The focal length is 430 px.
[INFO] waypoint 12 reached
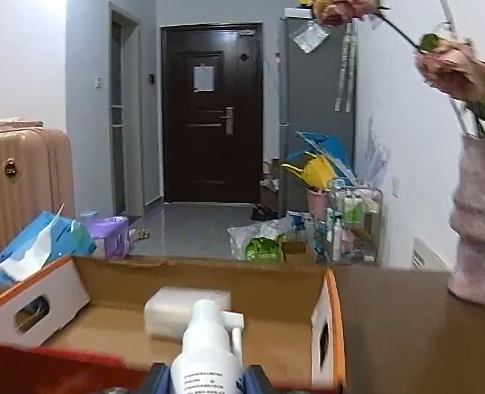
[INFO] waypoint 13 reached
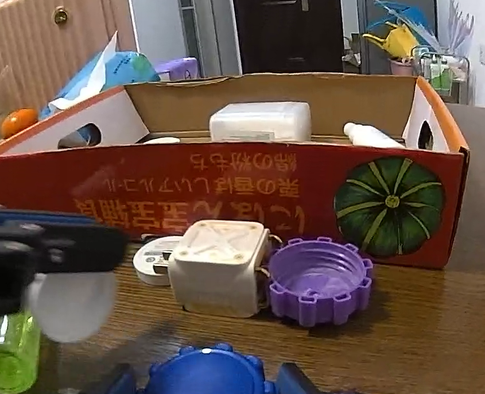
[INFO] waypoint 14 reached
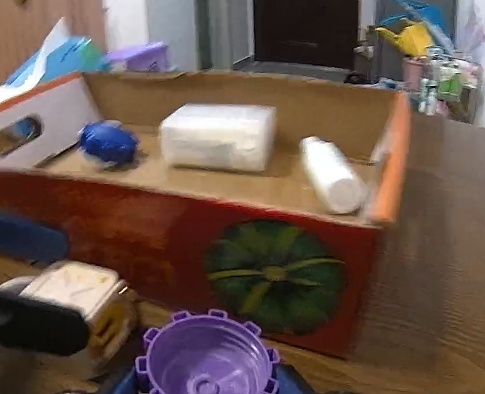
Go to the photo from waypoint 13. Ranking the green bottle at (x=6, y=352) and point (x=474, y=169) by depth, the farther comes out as point (x=474, y=169).
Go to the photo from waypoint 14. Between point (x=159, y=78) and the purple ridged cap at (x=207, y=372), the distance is 1ft.
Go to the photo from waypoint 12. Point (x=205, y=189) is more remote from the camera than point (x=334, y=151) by 7ft.
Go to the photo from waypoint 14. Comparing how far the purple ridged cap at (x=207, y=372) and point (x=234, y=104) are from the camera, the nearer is the purple ridged cap at (x=207, y=372).
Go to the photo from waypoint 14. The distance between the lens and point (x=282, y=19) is 15ft.
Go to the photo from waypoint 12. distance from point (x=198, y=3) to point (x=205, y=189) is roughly 7ft
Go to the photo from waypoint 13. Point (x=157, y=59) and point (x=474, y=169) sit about 10ft from each other.
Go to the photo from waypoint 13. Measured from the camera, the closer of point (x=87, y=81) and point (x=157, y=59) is point (x=87, y=81).
